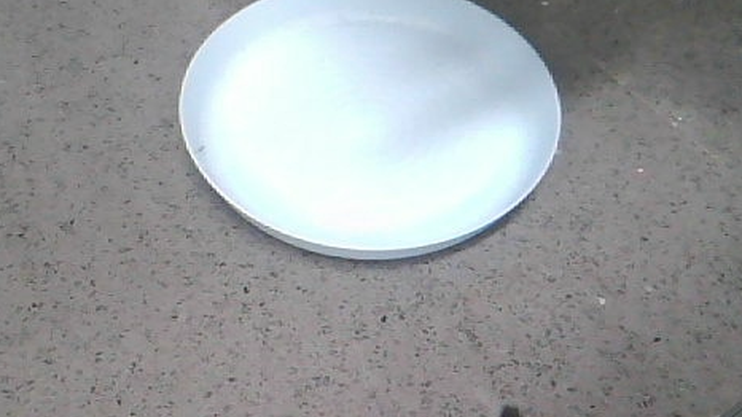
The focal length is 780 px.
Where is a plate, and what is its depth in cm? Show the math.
Pixel: (373, 118)
Endpoints: (180, 119), (559, 119)
Span in the image = 559 - 180 = 379 px
Actual span: about 18.1 cm
Depth = focal length * actual span / span in the image = 780 * 18.1 / 379 = 37.3 cm
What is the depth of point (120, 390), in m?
0.315
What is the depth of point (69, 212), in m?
0.364
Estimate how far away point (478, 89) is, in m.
0.404
